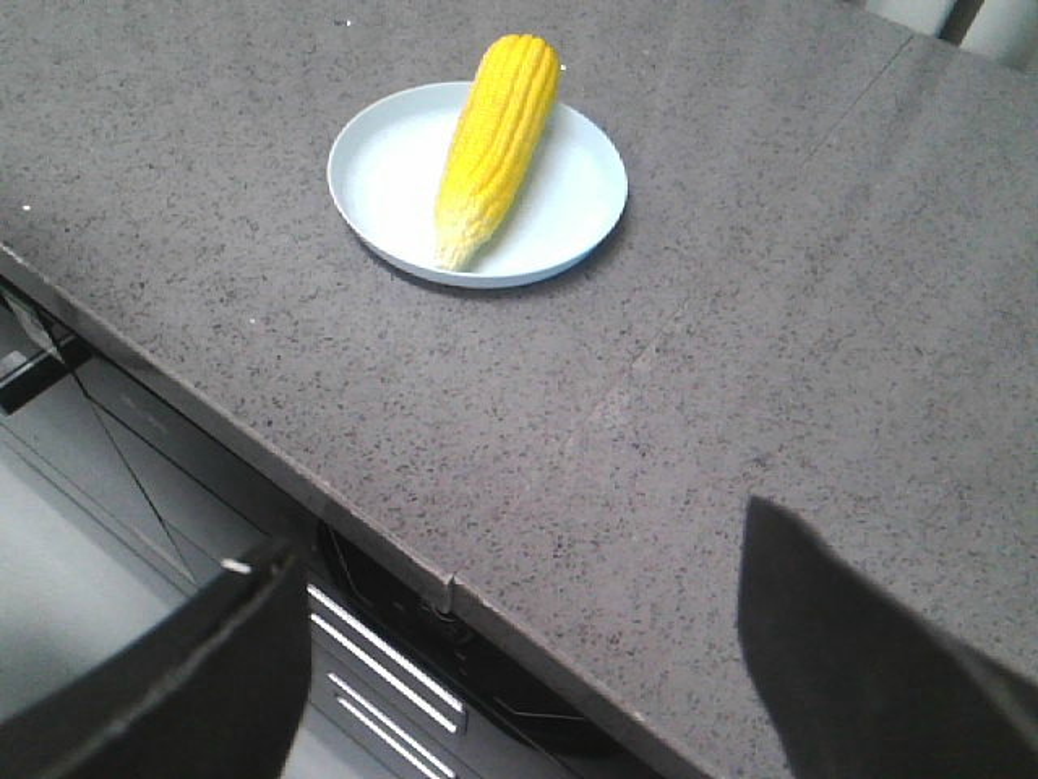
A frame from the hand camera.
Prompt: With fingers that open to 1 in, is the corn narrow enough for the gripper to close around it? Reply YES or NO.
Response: NO

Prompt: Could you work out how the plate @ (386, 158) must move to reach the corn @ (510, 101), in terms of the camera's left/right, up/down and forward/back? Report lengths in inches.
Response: 3.1 in right / 1.0 in up / 1.4 in back

